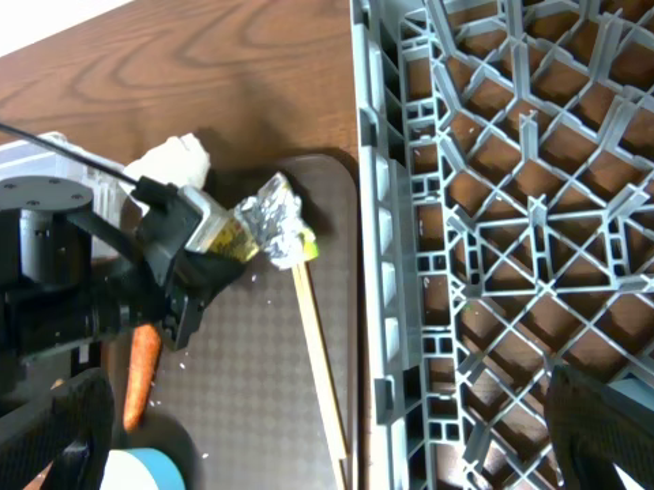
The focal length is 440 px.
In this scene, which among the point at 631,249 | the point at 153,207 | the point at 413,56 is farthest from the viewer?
the point at 413,56

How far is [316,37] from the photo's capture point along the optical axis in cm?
45.8

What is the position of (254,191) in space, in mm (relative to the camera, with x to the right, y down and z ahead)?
(-76, -56, 465)

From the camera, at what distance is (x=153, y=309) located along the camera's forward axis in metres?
0.359

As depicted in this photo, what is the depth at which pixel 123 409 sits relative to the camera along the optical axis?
510 millimetres

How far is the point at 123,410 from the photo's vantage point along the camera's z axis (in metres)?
0.510

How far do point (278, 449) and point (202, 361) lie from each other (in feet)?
0.403

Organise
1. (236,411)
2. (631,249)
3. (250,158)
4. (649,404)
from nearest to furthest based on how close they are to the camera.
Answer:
(649,404)
(631,249)
(236,411)
(250,158)

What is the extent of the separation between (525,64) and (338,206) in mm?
196

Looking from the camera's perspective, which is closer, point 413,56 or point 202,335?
point 413,56

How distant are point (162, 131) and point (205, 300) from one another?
264mm

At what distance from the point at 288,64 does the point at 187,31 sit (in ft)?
0.529

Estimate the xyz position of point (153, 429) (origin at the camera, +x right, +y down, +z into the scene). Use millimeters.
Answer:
(-192, 204, 491)

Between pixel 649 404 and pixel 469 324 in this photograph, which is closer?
pixel 649 404

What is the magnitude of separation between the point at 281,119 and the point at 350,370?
0.265m

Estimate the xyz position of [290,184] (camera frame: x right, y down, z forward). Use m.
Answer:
(-0.036, -0.061, 0.446)

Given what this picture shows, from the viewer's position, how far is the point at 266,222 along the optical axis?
430 mm

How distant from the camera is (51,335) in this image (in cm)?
29.9

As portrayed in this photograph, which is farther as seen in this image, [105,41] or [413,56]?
[105,41]

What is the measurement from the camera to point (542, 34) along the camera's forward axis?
1.156 feet

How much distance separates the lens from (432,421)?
0.352 metres

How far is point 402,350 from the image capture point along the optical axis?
12.67 inches

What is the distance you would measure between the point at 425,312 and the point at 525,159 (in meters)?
0.146
